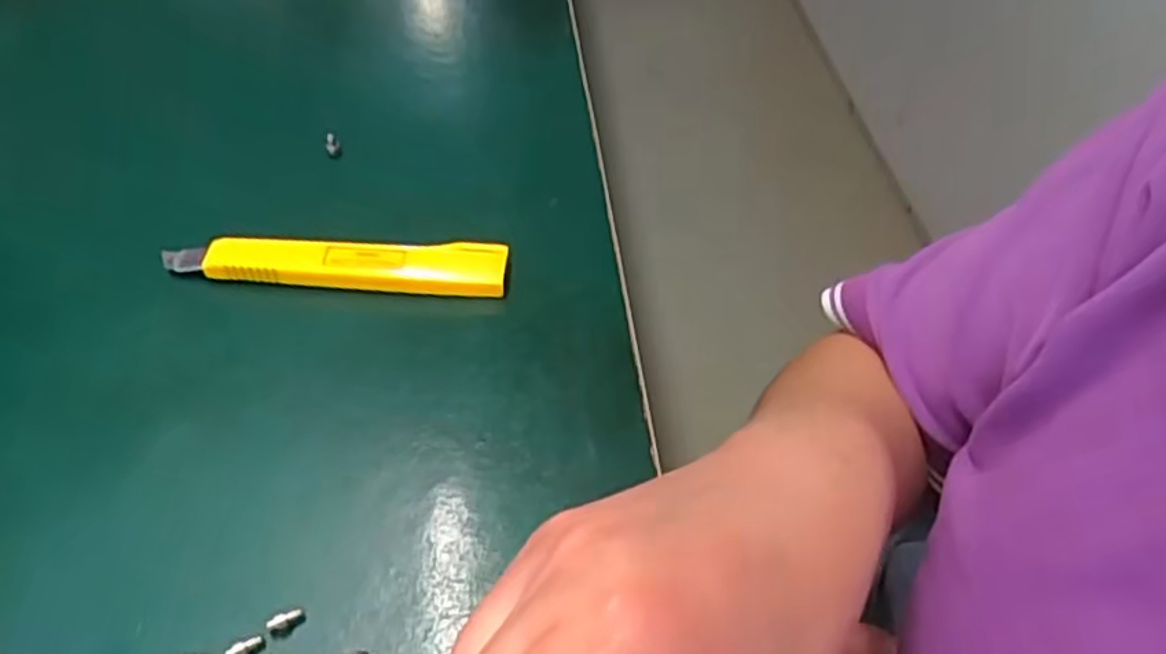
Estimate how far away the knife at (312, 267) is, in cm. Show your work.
Edge pixels: (162, 262), (506, 271)
Actual size across the line of sight: about 13.2 cm
Size in pixels = sqrt((506 - 162)^2 + (271 - 262)^2) = 344 px
Focal length: about 810 px
Depth = focal length * actual size / size in pixels = 810 * 13.2 / 344 = 31.1 cm
